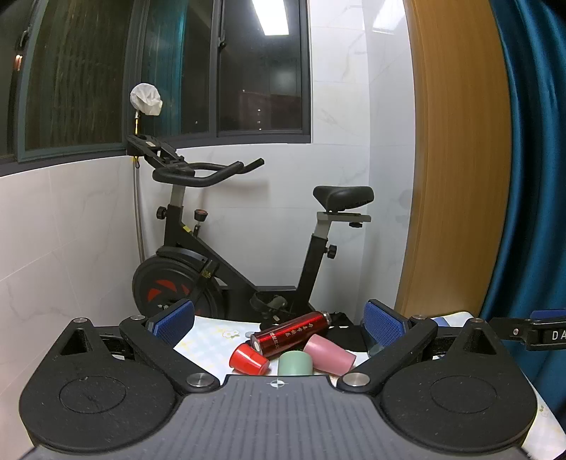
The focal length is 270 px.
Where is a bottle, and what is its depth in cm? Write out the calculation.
Pixel: (292, 333)
Edge pixels: (287, 321), (296, 345)
Size in pixels = √((296 − 287)² + (345 − 321)²) = 26 px
Real size ≈ 5.6 cm
Depth = focal length × real size / size in pixels = 270 × 5.6 / 26 = 58.2 cm
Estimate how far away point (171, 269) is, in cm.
97.7
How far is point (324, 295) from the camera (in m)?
1.312
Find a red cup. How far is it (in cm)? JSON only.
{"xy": [248, 359], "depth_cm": 47.1}
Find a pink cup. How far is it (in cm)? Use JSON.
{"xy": [329, 355], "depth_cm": 47.5}
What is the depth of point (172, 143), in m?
1.202
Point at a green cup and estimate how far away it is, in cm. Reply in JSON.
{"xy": [295, 363], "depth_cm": 44.6}
